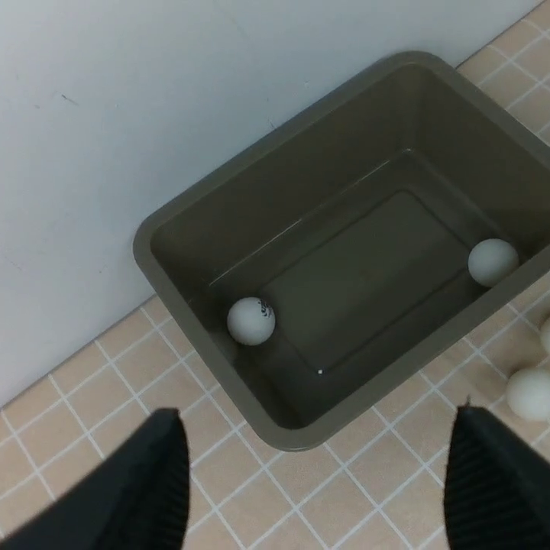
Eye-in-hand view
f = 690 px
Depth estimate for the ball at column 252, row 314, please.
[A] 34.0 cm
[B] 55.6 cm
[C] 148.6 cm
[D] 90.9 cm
B

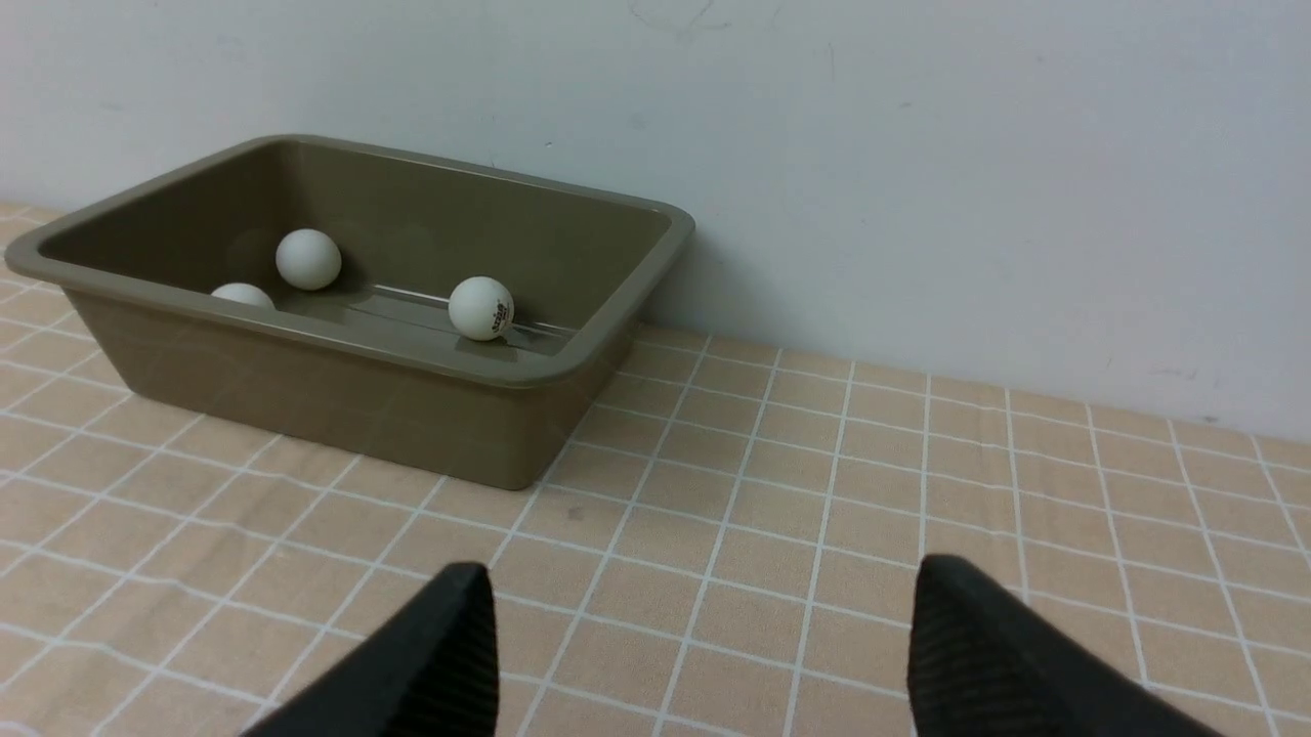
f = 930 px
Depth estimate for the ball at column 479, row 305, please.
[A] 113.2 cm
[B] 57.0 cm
B

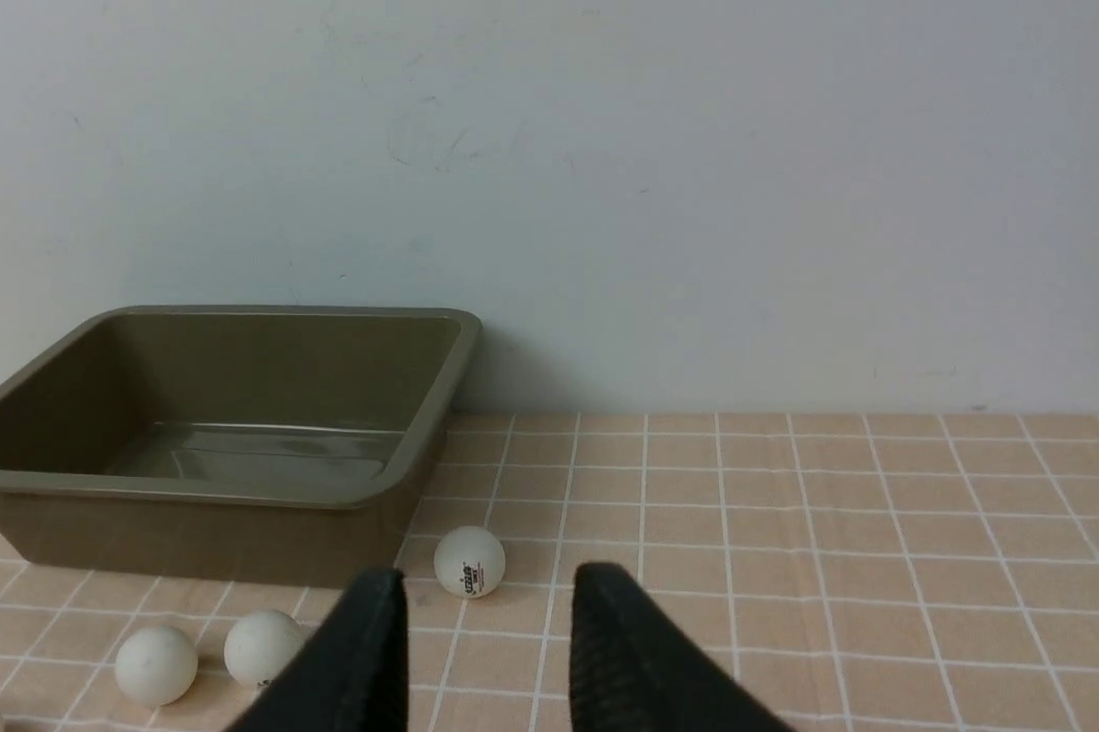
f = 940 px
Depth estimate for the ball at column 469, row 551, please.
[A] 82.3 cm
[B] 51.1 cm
B

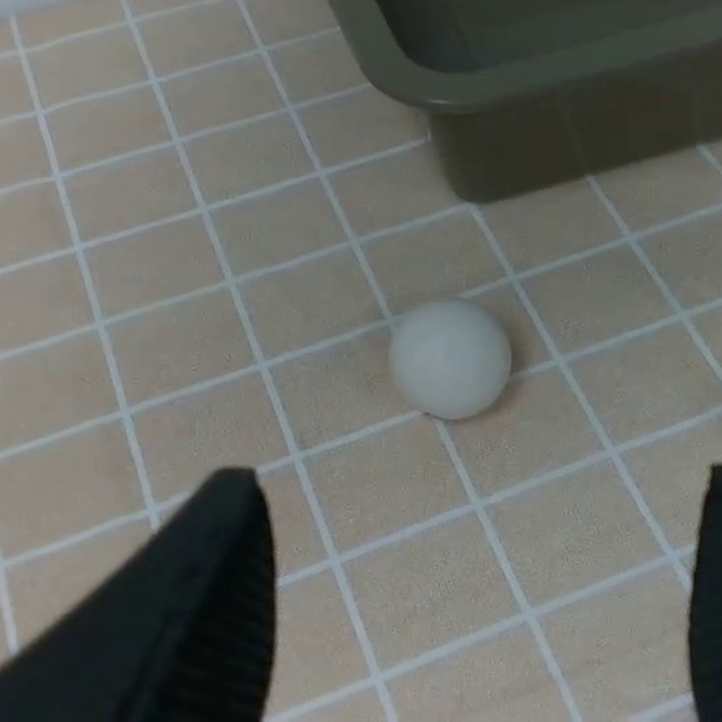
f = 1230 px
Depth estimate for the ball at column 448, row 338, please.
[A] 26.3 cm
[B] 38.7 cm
B

